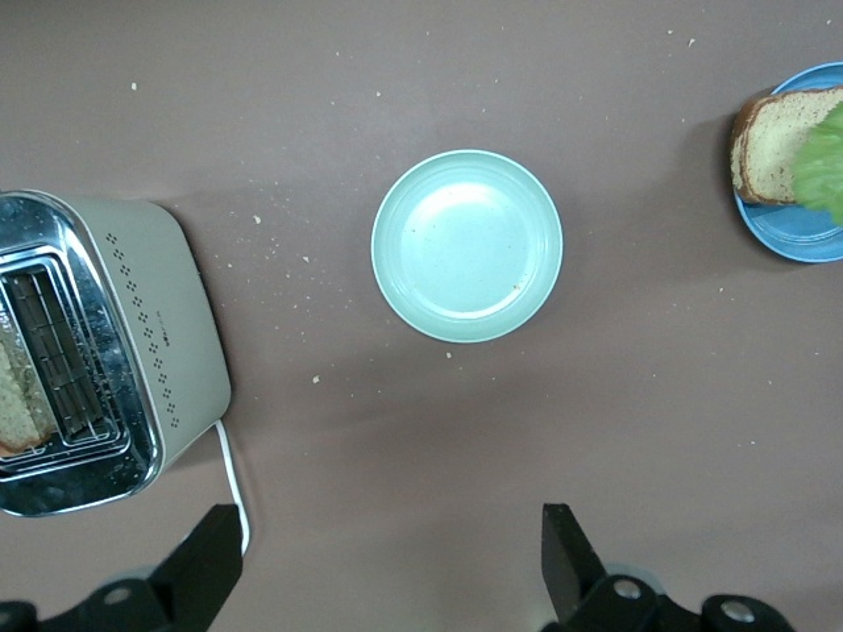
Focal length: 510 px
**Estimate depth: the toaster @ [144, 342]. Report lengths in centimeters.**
about 40 cm

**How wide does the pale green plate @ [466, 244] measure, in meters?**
about 0.20 m

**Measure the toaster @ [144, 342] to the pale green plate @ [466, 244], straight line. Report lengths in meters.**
about 0.32 m

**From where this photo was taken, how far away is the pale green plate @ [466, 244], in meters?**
about 0.55 m

